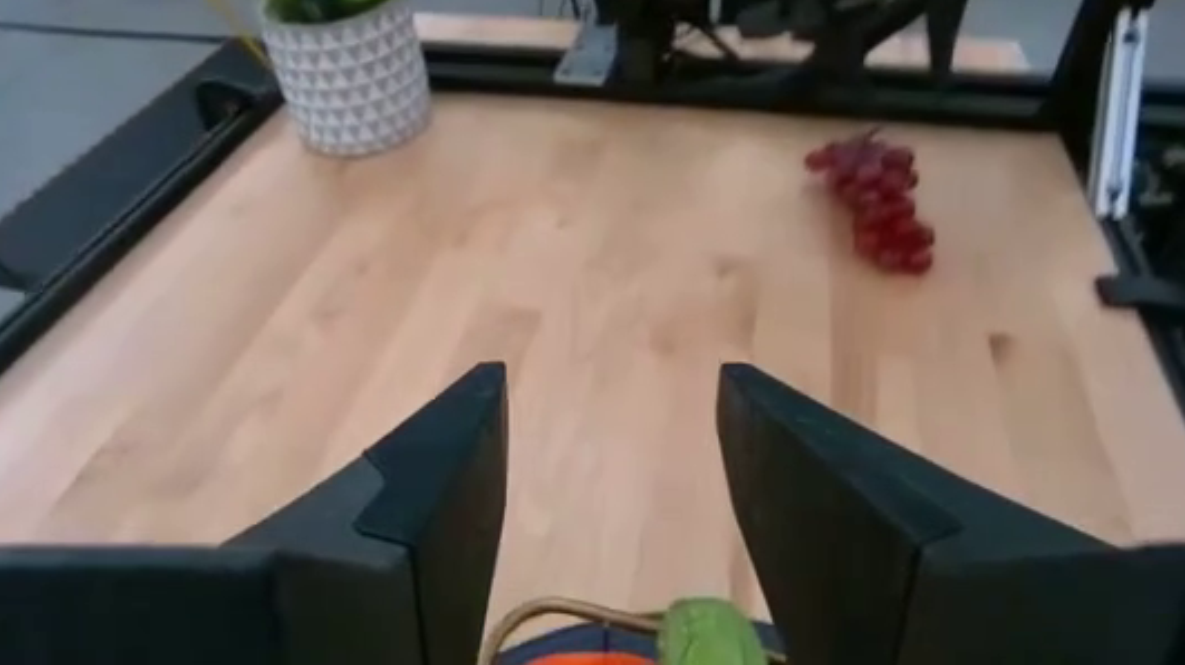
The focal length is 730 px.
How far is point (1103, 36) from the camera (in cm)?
54.7
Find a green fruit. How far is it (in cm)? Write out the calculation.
Position in the image: (699, 619)
Opposite edges: (661, 632), (755, 632)
Size in pixels = 755 - 661 = 94 px
Real size ≈ 2.4 cm
Distance = focal length · real size / size in pixels = 730 · 2.4 / 94 = 18.6 cm
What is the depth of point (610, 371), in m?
0.454
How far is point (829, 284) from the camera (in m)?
0.496
